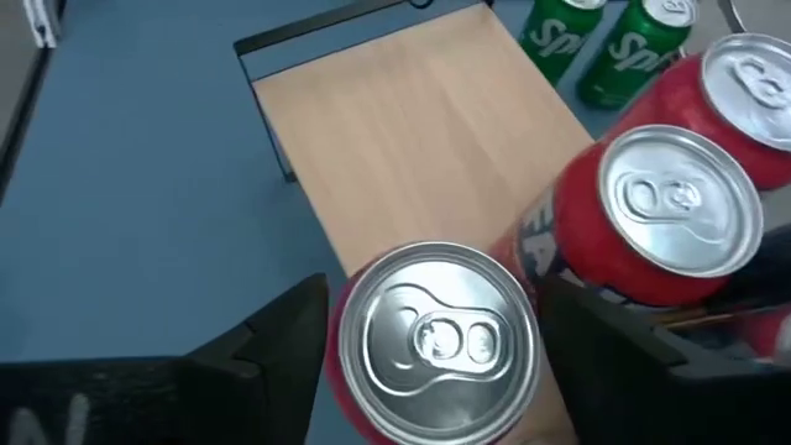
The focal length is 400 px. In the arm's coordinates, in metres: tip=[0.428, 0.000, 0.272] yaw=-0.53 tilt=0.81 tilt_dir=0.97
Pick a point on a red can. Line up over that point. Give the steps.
Red can: pixel (435, 340)
Going straight down, the gripper lands at: (438, 291)
Offset right in the image ≈ -0.002 m
Offset up in the image ≈ -0.014 m
Image right, in the arm's axes = (cos(yaw), sin(yaw)) = (cos(-0.53), sin(-0.53)) = (0.863, -0.506)
Image up, in the arm's axes = (-sin(yaw), cos(yaw)) = (0.506, 0.863)
Move = offset right · image right + offset up · image up = -0.002 · (0.863, -0.506) + (-0.014) · (0.506, 0.863) = (-0.009, -0.011) m
Target = tip + move = (0.428, 0.000) + (-0.009, -0.011) = (0.419, -0.011) m
Distance to move = √((-0.009)² + (-0.011)²) = 0.014 m
Lined up before the move (within 0.02 m)? 0.014 < 0.02, so yes
